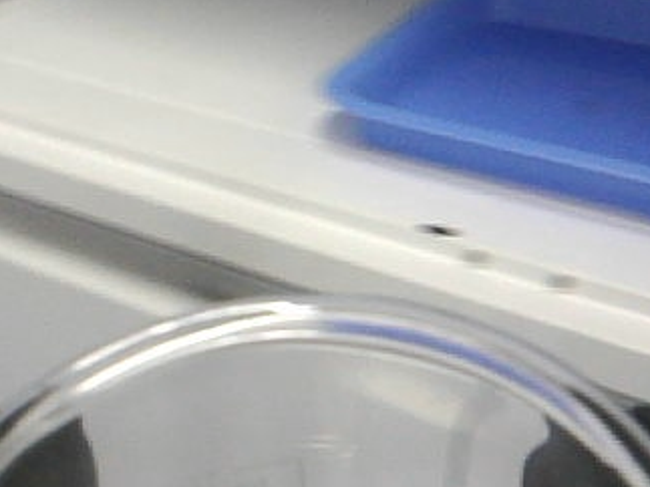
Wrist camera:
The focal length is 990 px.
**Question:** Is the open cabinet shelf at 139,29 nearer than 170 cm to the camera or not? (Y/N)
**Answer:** Y

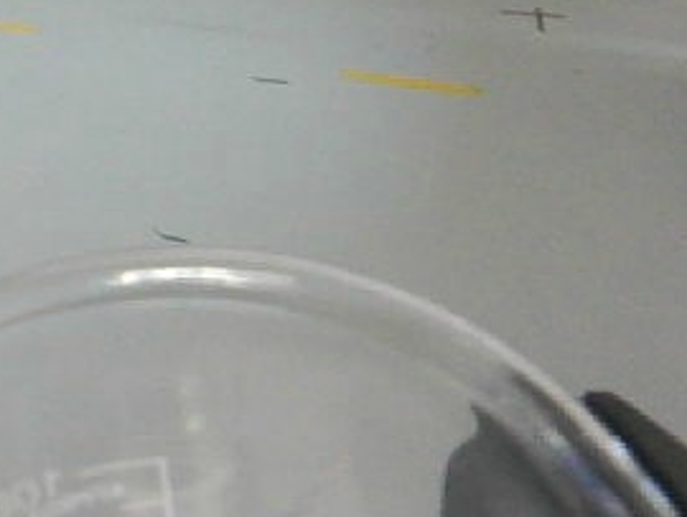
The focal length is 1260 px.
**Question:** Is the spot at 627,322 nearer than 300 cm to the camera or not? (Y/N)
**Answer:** Y

